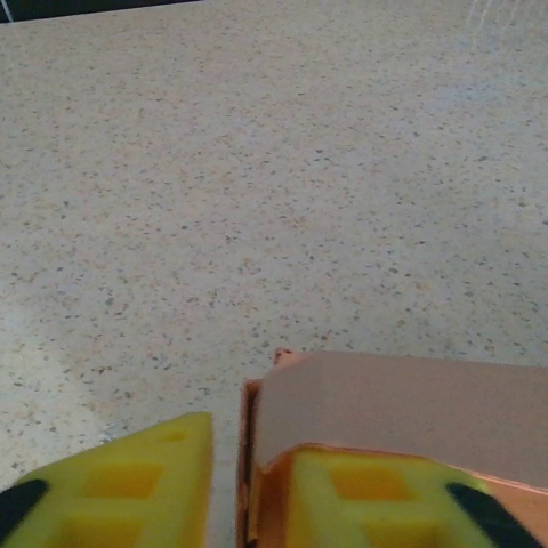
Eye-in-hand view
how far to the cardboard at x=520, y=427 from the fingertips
roughly 2.1 in
